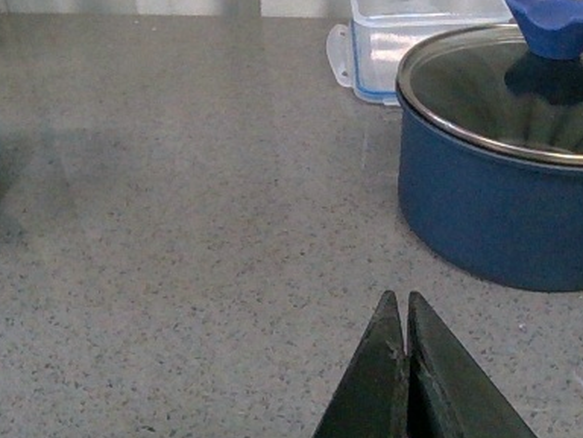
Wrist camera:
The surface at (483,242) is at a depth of 12.3 in.
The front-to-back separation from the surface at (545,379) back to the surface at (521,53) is 2.8 in.
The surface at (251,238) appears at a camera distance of 14.6 in.
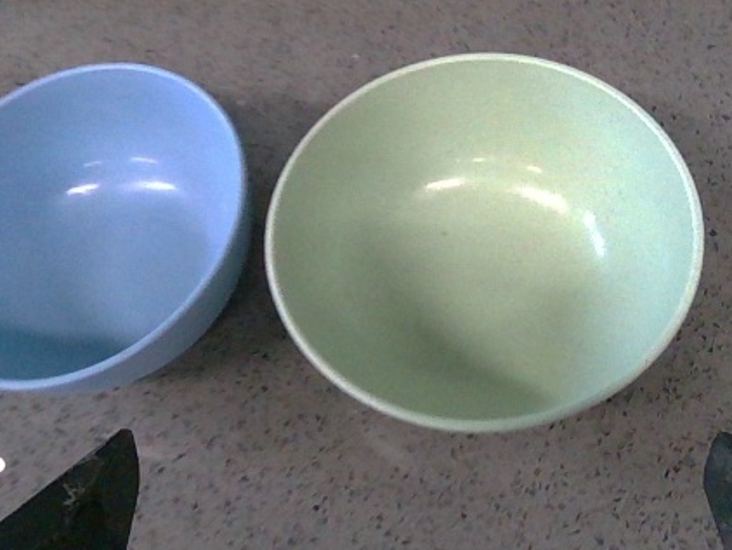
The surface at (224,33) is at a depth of 13.7 in.
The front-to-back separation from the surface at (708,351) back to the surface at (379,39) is 3.4 in.
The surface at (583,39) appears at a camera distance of 12.3 in.
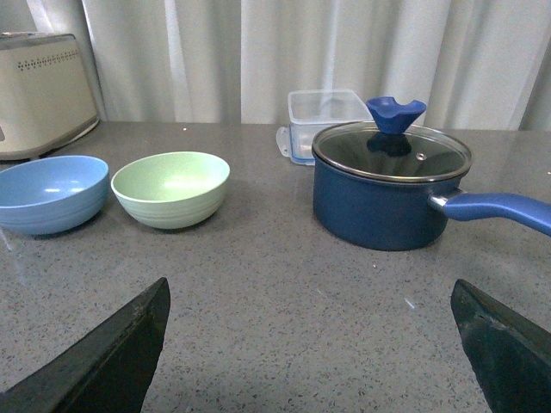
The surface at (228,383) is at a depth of 9.4 in.
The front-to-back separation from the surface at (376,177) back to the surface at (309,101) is 16.0 in.
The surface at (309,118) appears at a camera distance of 29.2 in.
